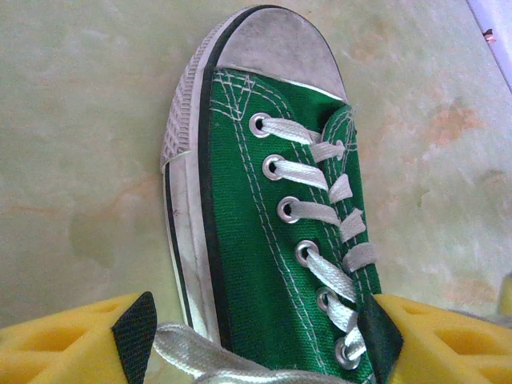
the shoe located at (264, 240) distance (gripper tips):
2.0 centimeters
